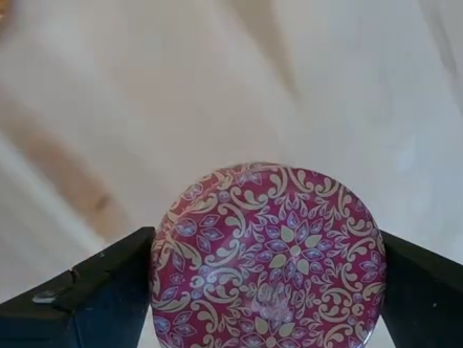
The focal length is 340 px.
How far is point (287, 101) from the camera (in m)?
0.15
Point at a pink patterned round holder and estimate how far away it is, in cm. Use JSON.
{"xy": [268, 262], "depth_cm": 8.0}
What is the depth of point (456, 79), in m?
0.17
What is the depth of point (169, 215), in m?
0.08
